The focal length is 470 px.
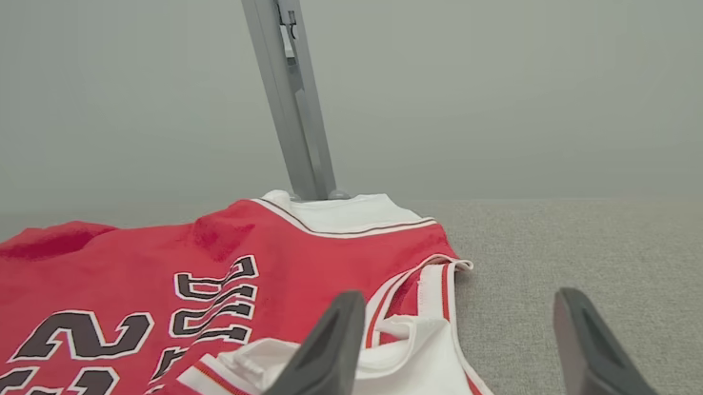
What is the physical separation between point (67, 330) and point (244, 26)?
0.496m

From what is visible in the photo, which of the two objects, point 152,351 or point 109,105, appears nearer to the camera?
point 152,351

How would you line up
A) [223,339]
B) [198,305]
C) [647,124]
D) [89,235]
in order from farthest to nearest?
[647,124], [89,235], [198,305], [223,339]

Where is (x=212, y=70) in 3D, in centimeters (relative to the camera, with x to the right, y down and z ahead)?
(-18.8, -17.4, 74.4)

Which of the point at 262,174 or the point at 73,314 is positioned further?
the point at 262,174

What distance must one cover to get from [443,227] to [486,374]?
17.2 cm

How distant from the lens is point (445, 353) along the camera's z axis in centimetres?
21.8

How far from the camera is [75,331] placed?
12.32 inches

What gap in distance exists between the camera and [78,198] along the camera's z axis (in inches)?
35.99

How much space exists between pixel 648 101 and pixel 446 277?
19.51 inches

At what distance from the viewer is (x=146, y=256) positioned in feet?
1.228

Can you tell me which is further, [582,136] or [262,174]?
[262,174]

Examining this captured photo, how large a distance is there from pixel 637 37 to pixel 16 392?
0.682m

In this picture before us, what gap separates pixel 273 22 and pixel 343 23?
0.310 ft

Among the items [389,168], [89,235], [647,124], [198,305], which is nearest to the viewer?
[198,305]

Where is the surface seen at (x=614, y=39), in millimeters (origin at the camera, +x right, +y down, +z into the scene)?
(331, -205, 572)

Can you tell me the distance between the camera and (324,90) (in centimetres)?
72.3

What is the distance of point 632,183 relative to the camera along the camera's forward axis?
2.098ft

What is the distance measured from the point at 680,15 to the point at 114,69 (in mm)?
772

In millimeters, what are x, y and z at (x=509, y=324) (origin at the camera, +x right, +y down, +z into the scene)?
(92, 75, 263)

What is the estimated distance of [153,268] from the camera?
0.356m

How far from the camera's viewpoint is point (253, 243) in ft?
1.097

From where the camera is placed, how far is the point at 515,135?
66.5 centimetres
